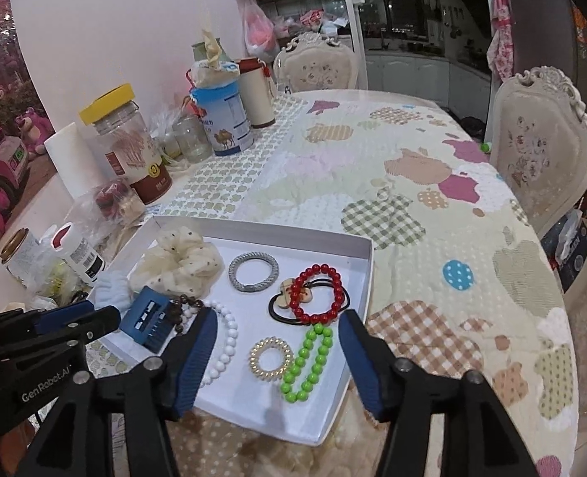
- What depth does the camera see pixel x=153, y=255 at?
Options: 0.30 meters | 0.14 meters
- 0.30 meters
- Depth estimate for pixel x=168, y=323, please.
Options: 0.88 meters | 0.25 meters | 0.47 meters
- 0.25 meters
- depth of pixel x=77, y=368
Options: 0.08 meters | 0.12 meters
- 0.08 meters
